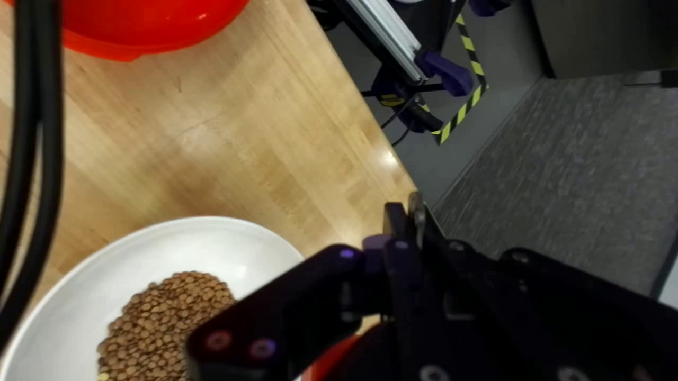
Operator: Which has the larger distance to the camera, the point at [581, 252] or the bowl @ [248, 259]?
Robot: The point at [581, 252]
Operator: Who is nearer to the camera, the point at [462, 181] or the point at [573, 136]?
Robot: The point at [462, 181]
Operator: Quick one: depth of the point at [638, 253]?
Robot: 3.35 metres
